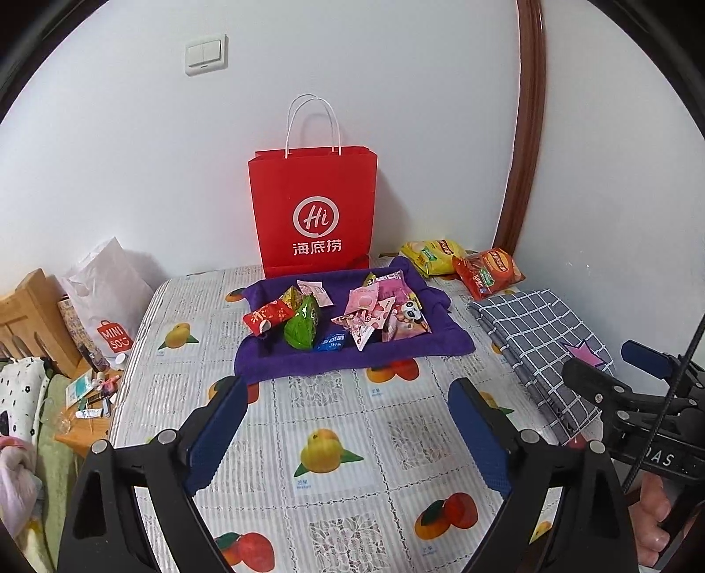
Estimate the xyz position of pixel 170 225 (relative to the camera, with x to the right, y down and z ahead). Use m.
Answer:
(-0.414, -0.187, 0.514)

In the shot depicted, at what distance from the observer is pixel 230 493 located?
9.65 inches

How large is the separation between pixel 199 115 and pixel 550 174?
0.86 meters

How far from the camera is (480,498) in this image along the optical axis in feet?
0.80

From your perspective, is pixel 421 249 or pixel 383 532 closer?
pixel 383 532

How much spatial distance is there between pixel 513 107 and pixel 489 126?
121 mm

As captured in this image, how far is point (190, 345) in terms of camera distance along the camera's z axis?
1.389 ft

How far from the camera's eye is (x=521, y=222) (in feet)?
2.20

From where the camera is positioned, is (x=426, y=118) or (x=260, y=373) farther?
(x=426, y=118)

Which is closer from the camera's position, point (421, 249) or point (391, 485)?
point (391, 485)

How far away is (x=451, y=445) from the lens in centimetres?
30.7

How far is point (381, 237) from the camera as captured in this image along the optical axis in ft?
2.22

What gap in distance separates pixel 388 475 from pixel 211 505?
0.22 metres

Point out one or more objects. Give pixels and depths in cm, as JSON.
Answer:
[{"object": "purple towel", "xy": [352, 359], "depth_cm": 39.4}, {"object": "snack packets", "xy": [361, 325], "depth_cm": 42.6}]

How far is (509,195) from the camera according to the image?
2.150 feet

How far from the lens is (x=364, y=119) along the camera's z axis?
48.0cm

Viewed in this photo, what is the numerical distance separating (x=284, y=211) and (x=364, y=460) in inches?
16.40

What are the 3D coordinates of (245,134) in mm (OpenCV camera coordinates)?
(-209, -351, 444)
